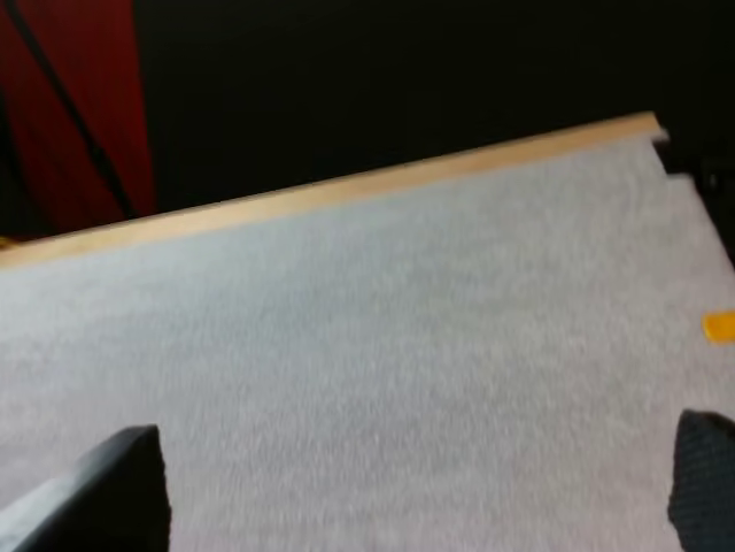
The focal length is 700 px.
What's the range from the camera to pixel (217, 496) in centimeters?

The depth is 52.1 centimeters.

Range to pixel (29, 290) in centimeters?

Pixel (29, 290) sits about 77.1 centimeters away.

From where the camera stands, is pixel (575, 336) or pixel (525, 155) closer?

Pixel (575, 336).

